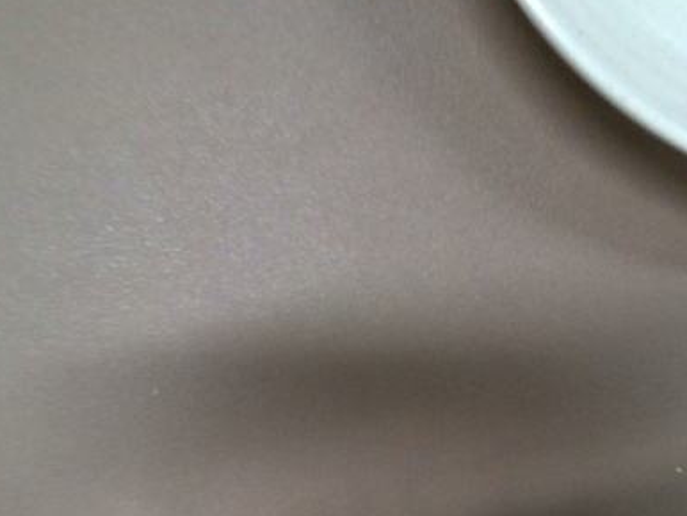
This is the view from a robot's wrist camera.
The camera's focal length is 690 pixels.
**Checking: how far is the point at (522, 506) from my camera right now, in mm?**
Roughly 152mm from the viewpoint.

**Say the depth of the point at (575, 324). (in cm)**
Somewhere near 15.5cm.

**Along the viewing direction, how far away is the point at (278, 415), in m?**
It's 0.153m away.

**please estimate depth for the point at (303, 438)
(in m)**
Maybe 0.152m.

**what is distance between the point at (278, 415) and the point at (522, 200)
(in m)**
0.073m or so.

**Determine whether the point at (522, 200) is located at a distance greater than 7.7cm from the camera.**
Yes.

